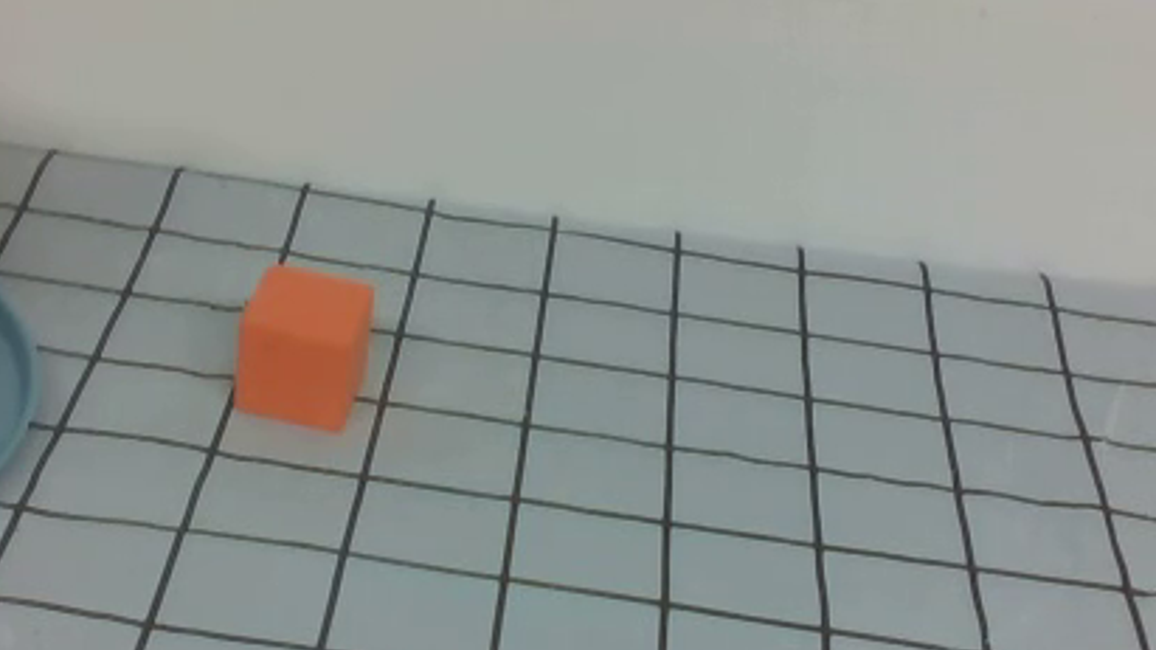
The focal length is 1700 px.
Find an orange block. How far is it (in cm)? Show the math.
Pixel: (302, 347)
Endpoints: (287, 424), (317, 275)
Apparent span = √((317 − 287)² + (424 − 275)²) = 152 px
Actual span ≈ 5.0 cm
Depth = focal length × actual span ÷ apparent span = 1700 × 5.0 ÷ 152 = 55.9 cm
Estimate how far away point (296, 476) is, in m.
0.540
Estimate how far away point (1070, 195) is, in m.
0.664
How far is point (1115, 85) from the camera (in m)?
0.633
